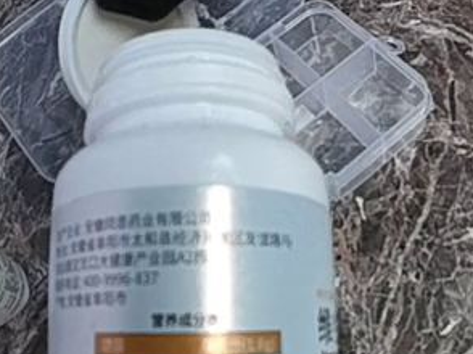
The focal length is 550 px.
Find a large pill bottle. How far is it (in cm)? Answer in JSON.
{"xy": [195, 290], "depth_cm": 7.0}
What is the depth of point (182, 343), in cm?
6.8
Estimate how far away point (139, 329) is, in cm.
6.9
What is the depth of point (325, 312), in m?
0.078
